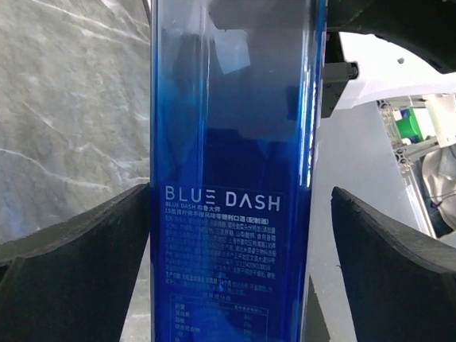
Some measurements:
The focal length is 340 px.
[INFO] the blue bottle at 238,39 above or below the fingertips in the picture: above
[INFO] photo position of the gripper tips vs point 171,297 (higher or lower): higher
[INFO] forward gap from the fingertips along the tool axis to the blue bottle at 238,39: 1.9 cm
